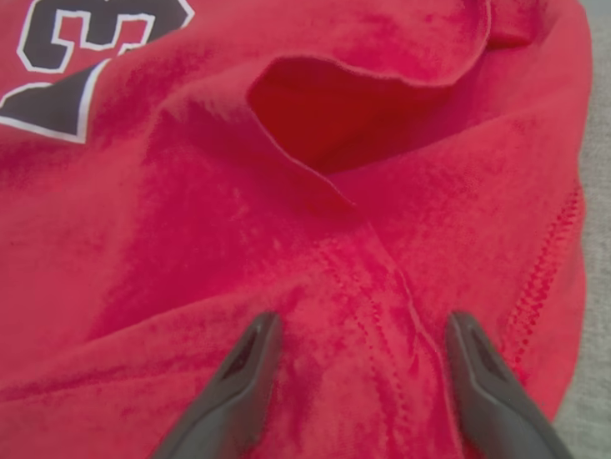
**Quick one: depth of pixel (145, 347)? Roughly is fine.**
10cm

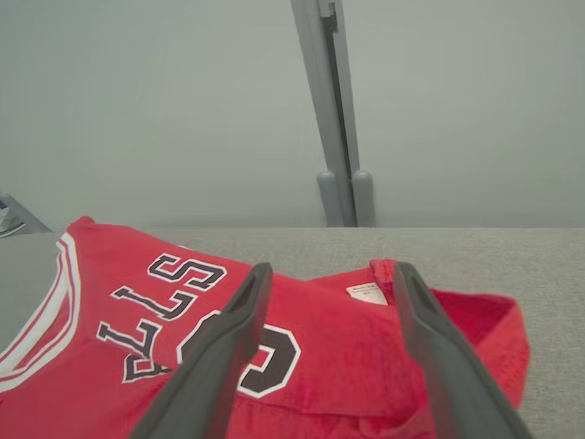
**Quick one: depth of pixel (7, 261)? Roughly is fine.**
41cm

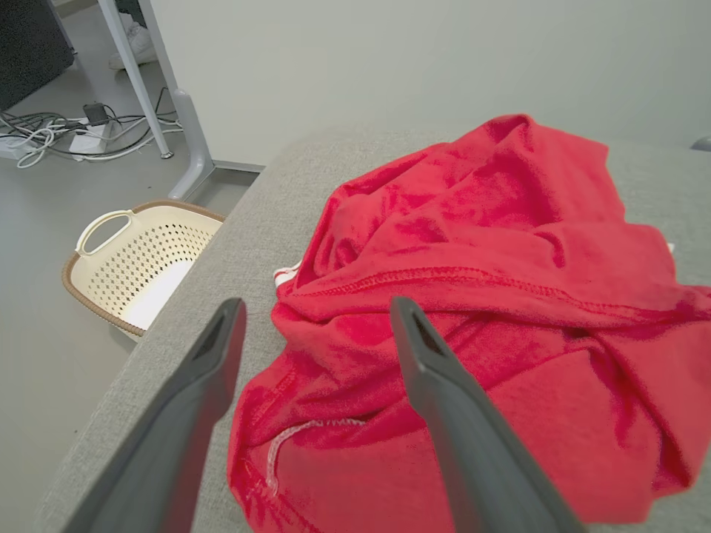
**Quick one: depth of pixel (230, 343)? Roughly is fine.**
8cm

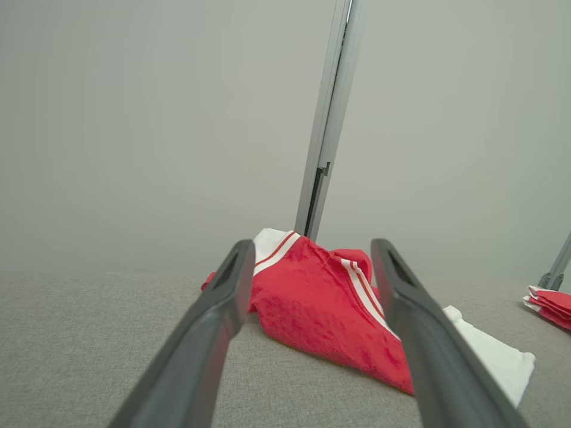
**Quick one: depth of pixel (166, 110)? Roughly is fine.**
62cm

